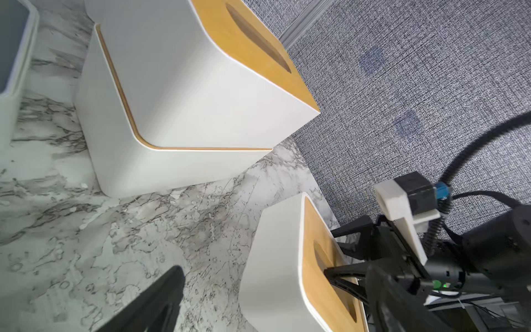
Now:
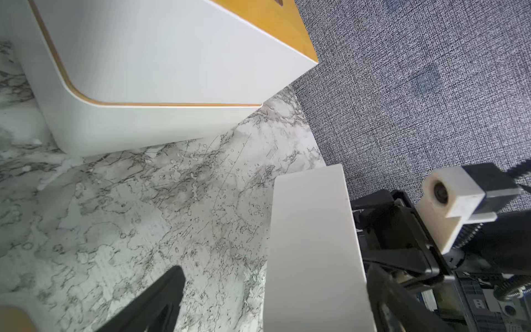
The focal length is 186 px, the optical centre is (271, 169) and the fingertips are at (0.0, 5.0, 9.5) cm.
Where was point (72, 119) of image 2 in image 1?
[126, 162]
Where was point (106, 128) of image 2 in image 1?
[149, 170]
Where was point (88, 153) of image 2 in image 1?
[124, 195]
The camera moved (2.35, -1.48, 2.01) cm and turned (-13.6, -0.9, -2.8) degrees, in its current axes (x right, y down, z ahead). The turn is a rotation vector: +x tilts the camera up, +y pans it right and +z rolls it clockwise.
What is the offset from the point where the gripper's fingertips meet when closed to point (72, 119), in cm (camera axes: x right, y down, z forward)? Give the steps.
Match in image 1: (126, 162)
Lens distortion: small
Without the rotation = (126, 162) rotated by (13.6, 0.9, 2.8) degrees = (126, 110)
Parallax in x = 126 − 72 = 54 px
Pixels from centre = 126 − 271 = -145 px
Depth = (focal length × move right − pixels from centre × move ahead) / parallax = (186 × 2.35 − (-145) × 2.01) / 54 = (437.1 − (-291.45)) / 54 = 728.55 / 54 = 13.5 cm
Right of the camera ≈ -14.5 cm
Down from the camera ≈ -3.4 cm
Offset = (right, down, depth) − fingertips = (-14.5, -3.4, 13.5) − (0.0, 5.0, 9.5) = (-14.5, -8.4, 4.0) cm
Between the fingers? no
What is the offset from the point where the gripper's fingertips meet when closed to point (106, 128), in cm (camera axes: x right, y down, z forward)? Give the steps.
Match in image 1: (149, 170)
Lens distortion: small
Without the rotation = (149, 170) rotated by (13.6, 0.9, 2.8) degrees = (151, 119)
Parallax in x = 151 − 106 = 45 px
Pixels from centre = 151 − 271 = -120 px
Depth = (focal length × move right − pixels from centre × move ahead) / parallax = (186 × 2.35 − (-120) × 2.01) / 45 = (437.1 − (-241.2)) / 45 = 678.3 / 45 = 15.1 cm
Right of the camera ≈ -13.5 cm
Down from the camera ≈ -3.1 cm
Offset = (right, down, depth) − fingertips = (-13.5, -3.1, 15.1) − (0.0, 5.0, 9.5) = (-13.5, -8.1, 5.6) cm
Between the fingers? no
